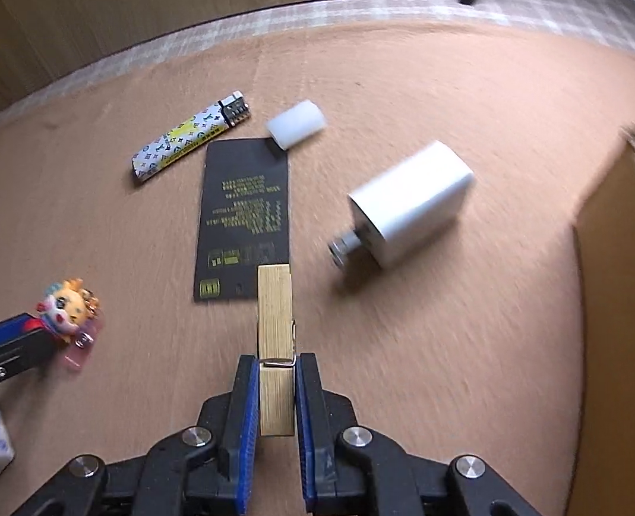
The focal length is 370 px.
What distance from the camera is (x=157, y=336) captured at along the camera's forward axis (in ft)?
0.592

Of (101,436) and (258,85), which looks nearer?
(101,436)

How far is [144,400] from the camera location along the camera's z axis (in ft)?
0.549

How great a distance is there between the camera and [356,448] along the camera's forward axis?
73 millimetres

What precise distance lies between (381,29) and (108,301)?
274mm

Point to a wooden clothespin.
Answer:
(275, 334)

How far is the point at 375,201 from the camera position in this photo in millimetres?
140

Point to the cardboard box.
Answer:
(619, 334)

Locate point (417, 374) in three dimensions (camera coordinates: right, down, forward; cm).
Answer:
(4.4, 4.9, 14.9)

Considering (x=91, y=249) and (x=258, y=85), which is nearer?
(x=91, y=249)

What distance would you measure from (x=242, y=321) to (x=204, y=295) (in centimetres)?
2.7

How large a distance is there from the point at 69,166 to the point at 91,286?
134 mm

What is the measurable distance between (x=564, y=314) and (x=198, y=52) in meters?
0.331

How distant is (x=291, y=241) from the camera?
0.609 ft

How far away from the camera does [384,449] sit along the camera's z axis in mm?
73

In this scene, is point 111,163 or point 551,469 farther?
point 111,163

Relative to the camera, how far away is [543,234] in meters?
0.160

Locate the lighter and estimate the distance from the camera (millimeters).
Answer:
[189,138], 219 millimeters

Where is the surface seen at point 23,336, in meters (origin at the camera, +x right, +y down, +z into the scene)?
(-0.158, 0.042, 0.148)

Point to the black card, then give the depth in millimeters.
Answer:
(245, 216), 197 millimeters

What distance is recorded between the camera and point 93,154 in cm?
25.5
